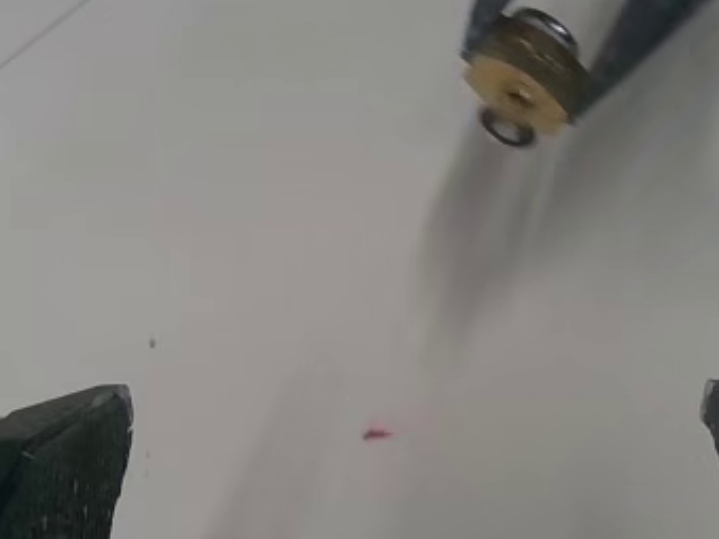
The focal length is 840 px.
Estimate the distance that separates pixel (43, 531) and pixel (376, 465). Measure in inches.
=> 5.0
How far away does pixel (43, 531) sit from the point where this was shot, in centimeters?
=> 7.3
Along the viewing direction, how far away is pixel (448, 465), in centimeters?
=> 19.0
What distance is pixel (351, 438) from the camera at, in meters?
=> 0.200
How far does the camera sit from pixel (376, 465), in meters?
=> 0.193
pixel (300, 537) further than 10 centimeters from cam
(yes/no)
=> Yes.
